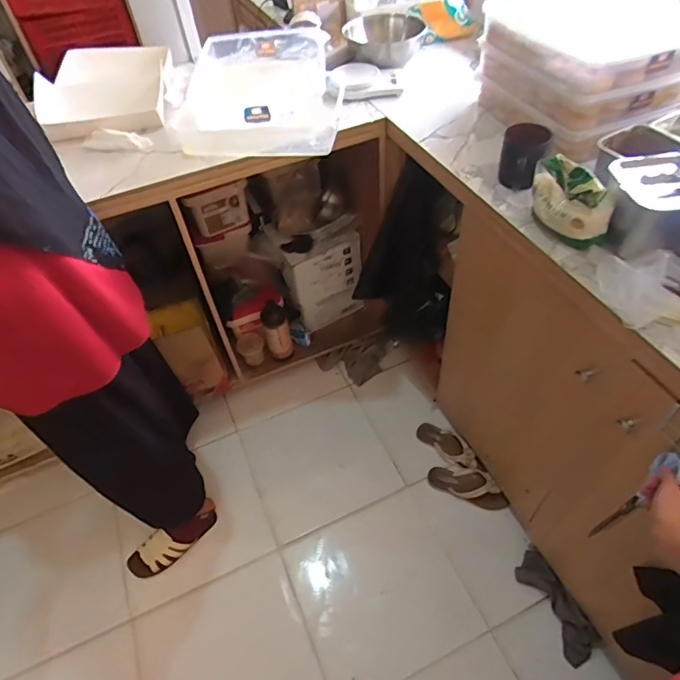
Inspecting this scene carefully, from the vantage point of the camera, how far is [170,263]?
1575 millimetres

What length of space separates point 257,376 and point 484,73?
3.585ft

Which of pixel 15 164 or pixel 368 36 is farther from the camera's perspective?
pixel 368 36

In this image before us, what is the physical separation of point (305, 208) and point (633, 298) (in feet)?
3.584

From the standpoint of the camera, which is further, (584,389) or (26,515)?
(26,515)

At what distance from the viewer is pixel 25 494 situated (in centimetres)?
147.1

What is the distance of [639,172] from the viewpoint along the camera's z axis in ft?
2.278

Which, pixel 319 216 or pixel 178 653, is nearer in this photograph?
pixel 178 653

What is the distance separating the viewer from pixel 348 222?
150.8cm

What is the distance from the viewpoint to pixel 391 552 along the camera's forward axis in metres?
1.293

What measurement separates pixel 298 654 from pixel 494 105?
1341mm

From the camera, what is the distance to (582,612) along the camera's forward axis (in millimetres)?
1054

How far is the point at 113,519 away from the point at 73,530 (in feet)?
0.389

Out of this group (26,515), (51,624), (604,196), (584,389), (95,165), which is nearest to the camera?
(604,196)

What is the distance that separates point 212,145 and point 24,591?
4.156 ft

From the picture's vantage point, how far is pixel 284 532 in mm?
1327

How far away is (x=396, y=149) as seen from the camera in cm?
116.8

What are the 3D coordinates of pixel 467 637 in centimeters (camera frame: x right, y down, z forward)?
(30.9, 72.0, 117.5)

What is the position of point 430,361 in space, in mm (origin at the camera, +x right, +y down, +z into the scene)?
(293, 68, 1569)

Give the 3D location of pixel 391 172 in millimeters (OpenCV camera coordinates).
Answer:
(129, -424, 1229)

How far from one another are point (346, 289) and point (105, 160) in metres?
0.773

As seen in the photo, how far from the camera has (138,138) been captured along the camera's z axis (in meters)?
1.117

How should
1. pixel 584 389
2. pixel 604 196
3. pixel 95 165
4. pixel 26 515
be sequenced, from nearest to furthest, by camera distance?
pixel 604 196 < pixel 584 389 < pixel 95 165 < pixel 26 515
